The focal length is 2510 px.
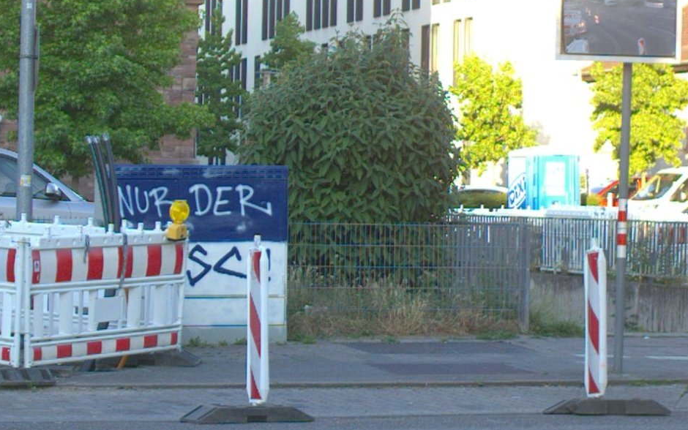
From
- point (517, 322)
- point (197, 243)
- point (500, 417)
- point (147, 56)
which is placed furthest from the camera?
point (147, 56)

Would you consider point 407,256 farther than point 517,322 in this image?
Yes

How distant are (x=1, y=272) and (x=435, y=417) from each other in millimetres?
3939

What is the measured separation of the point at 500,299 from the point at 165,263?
17.1 ft

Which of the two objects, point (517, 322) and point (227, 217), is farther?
point (517, 322)

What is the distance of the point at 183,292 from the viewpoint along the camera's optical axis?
20508 mm

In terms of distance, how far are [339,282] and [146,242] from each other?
531 centimetres

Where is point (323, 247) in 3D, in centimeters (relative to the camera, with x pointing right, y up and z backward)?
(-21, -33, -2537)

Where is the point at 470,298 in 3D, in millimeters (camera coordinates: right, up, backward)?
(1255, -817, -24851)

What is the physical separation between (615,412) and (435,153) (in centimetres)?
797

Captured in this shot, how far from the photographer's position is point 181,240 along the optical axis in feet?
66.7

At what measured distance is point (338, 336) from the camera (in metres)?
23.2

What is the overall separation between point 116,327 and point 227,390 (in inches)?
45.5

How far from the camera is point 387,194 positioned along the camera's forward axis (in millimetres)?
25448

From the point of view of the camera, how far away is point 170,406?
18007 mm

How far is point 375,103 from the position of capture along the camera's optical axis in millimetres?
25472

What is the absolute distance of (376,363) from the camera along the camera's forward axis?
21.1 meters

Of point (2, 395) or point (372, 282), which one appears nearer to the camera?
point (2, 395)

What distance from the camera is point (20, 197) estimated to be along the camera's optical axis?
25849 mm

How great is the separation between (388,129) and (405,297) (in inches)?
70.5

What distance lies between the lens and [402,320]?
2385cm

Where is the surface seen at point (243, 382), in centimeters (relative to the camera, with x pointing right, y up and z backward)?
(-78, -128, -1933)

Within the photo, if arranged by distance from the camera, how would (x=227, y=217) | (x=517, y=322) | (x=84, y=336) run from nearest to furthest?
(x=84, y=336) → (x=227, y=217) → (x=517, y=322)
